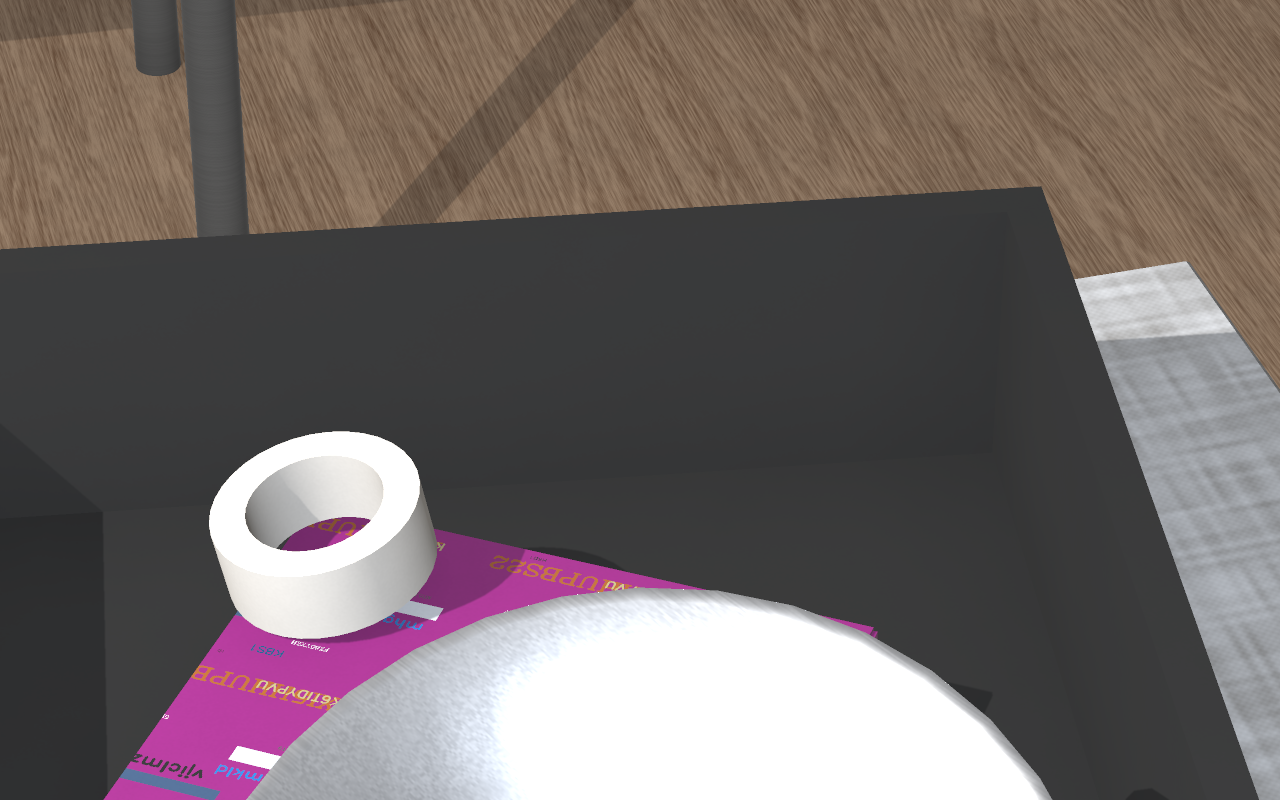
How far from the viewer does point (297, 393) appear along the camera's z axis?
1028mm

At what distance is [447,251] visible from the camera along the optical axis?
100.9 cm

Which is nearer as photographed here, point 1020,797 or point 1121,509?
point 1020,797

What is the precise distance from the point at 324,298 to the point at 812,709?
0.226 meters

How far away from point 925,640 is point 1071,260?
148.1cm

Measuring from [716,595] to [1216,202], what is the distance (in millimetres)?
1714

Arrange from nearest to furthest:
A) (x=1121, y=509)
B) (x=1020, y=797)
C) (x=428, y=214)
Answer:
(x=1020, y=797)
(x=1121, y=509)
(x=428, y=214)

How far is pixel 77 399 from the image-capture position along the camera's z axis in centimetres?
102.1

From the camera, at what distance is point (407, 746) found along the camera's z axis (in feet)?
2.746

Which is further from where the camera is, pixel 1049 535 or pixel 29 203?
pixel 29 203

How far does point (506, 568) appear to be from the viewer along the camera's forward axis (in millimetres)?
970

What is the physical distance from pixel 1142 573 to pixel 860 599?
0.402 ft

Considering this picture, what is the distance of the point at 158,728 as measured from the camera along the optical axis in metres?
0.923

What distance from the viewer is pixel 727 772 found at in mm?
838

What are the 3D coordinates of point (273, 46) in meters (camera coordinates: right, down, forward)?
(-0.231, -0.223, 2.661)

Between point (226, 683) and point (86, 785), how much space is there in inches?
1.86

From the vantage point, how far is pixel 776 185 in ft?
8.300

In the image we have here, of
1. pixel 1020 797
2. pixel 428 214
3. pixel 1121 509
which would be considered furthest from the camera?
pixel 428 214

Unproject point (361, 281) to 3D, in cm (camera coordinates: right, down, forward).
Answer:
(-6.7, -2.8, 101.1)

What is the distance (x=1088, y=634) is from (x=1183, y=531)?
95 millimetres

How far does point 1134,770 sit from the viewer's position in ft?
2.996

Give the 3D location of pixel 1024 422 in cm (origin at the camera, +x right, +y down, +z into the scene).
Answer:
(9.2, 0.5, 101.6)

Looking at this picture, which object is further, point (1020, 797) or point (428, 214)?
point (428, 214)
